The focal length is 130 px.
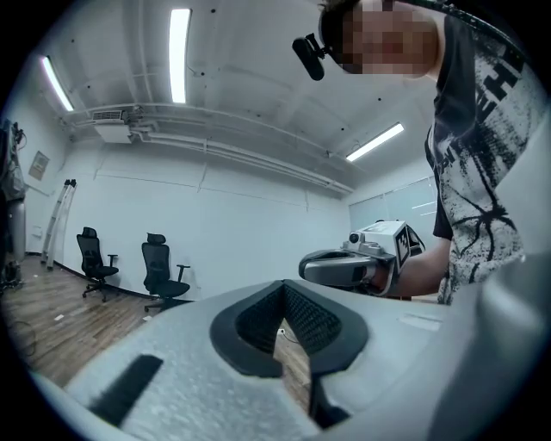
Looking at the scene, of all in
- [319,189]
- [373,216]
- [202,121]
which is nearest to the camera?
[202,121]

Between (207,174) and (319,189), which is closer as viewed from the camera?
(207,174)

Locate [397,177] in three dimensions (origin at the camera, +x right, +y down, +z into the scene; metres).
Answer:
(2.944, -1.043, 2.502)

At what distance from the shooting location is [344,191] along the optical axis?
11.820 feet

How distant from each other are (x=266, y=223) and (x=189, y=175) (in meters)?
1.91

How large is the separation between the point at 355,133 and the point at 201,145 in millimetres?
3559

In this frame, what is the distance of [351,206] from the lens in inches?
146.07

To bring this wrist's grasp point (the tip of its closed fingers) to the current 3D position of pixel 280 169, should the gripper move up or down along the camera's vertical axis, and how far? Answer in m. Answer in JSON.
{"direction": "up", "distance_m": 1.143}

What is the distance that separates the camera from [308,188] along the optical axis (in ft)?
11.58

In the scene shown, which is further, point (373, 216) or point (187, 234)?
point (373, 216)

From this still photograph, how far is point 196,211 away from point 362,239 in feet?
8.72

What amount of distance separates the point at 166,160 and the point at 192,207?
1.26m

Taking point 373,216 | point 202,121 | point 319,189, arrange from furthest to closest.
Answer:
point 319,189, point 373,216, point 202,121

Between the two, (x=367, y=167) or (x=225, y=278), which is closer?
(x=225, y=278)

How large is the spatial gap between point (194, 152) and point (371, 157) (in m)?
4.66

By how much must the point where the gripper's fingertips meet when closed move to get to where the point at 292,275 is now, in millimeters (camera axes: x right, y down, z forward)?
(280, 1201, 2665)

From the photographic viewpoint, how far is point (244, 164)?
9.377ft

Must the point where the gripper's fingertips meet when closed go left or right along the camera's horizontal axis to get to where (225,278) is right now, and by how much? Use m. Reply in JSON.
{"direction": "left", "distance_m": 1.022}

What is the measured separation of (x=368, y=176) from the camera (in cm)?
323.4

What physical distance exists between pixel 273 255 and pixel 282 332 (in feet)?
4.99

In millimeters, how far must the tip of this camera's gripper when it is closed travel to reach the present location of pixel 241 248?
2502

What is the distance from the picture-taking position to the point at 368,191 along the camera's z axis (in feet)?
10.58

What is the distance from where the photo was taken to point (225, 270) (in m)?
2.23

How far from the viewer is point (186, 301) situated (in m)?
1.80

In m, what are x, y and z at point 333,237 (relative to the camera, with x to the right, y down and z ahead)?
(1.539, 0.507, 3.516)

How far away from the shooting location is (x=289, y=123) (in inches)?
106.07

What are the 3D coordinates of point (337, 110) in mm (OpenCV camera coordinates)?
(1274, -2380, 2198)
